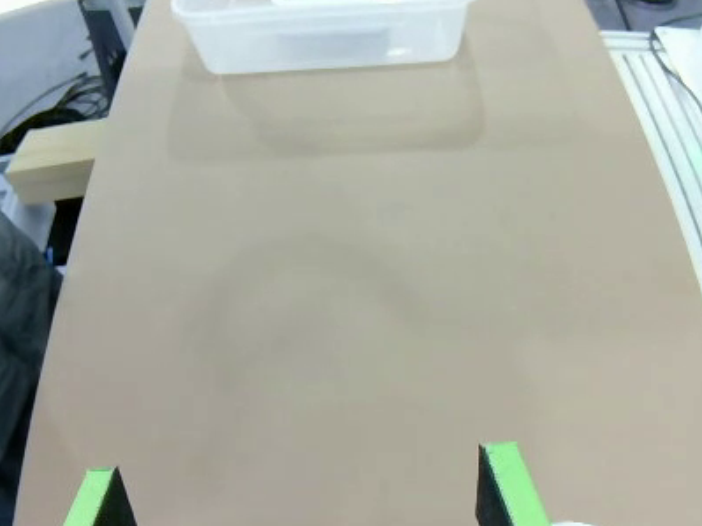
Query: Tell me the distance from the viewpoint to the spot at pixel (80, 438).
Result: 19.0 inches
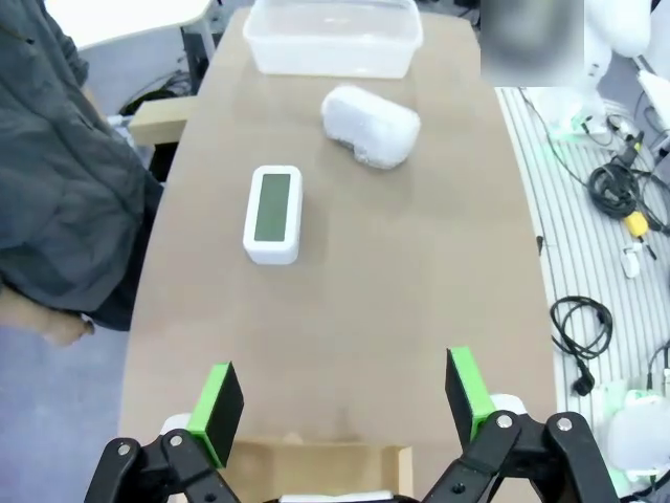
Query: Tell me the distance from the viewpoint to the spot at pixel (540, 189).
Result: 29.6 inches
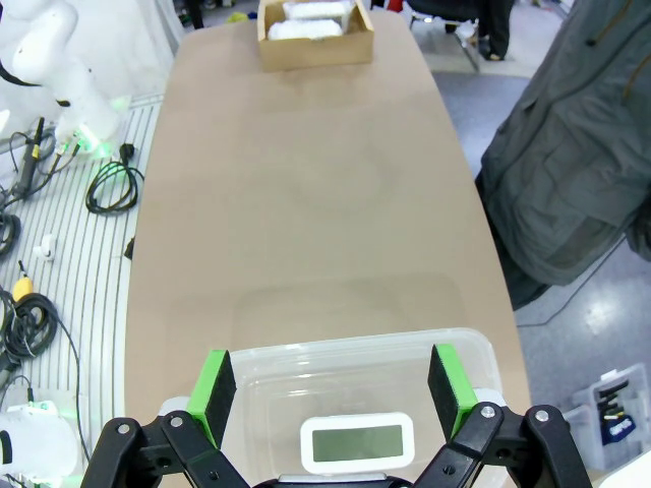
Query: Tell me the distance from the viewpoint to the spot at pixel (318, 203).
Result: 23.6 inches
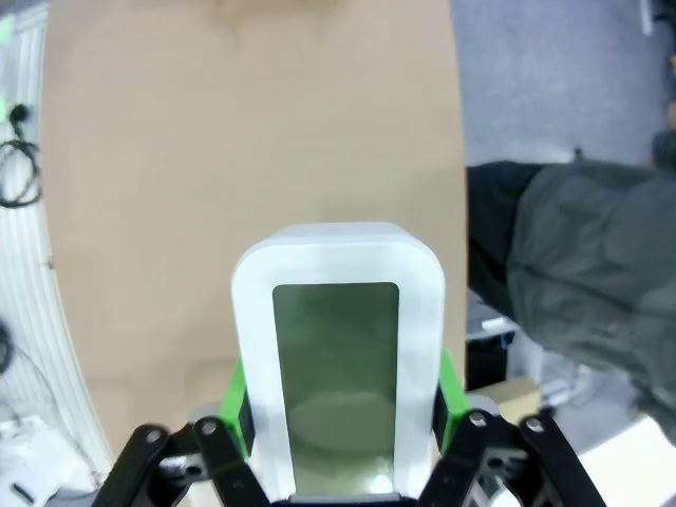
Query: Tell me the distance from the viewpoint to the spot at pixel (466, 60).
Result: 53.5 inches
